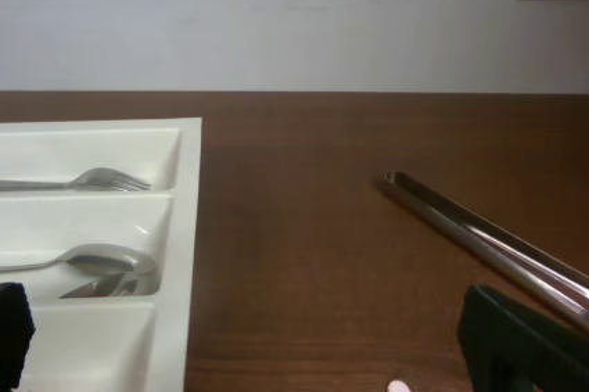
After a quarter turn to the left, which edge would the spoon located at (100, 259) be closer to, the bottom or top? Bottom.
Which direction, right or left, do you sweep the spoon located at (100, 259) to get it farther from the gripper, as the camera sees it? Left.
Trimming the picture strip by strip from its top, does the fork located at (100, 179) survive longer than the spoon located at (100, 259)? No.
